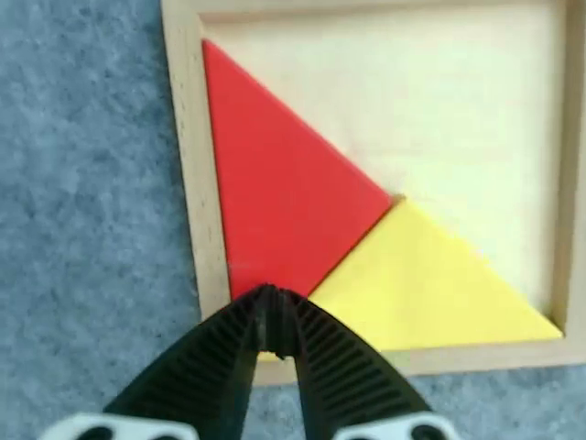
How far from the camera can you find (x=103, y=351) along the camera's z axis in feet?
0.441

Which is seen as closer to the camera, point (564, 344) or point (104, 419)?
point (104, 419)

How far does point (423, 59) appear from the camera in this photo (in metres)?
0.116

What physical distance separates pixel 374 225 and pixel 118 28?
8.9cm

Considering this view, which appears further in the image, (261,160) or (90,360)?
(90,360)

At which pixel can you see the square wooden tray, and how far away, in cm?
(188, 164), 11.4 cm

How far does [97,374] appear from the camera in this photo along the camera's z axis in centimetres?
13.6

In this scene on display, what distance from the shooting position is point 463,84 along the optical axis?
11.8 cm

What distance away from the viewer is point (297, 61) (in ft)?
0.377

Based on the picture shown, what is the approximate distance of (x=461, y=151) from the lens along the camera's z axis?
122 millimetres

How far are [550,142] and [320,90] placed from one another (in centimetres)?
6.9

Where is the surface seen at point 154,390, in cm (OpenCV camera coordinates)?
(-3.0, 3.4, 8.3)

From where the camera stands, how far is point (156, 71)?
4.60 inches

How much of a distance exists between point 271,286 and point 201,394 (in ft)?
0.134

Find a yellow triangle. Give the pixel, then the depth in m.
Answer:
(427,290), 0.122 m

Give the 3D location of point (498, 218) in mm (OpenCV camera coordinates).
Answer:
(59, -1, 126)

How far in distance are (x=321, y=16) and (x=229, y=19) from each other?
25 mm

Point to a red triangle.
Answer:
(279, 192)

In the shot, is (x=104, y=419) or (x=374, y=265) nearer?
(x=104, y=419)

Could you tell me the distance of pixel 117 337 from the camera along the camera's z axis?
0.133 metres
